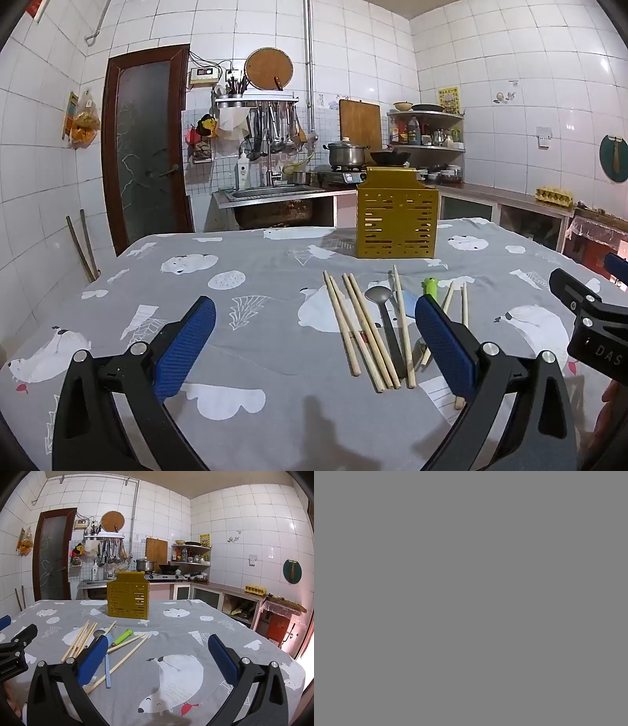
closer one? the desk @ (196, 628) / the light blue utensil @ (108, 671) light blue utensil
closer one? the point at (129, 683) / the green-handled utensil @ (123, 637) point at (129, 683)
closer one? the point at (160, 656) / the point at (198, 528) point at (160, 656)
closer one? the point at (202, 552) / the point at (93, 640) point at (93, 640)
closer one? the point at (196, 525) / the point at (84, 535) point at (84, 535)
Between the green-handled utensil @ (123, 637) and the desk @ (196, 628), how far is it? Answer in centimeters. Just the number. 22.7
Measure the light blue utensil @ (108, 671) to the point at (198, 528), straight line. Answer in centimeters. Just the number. 268.4
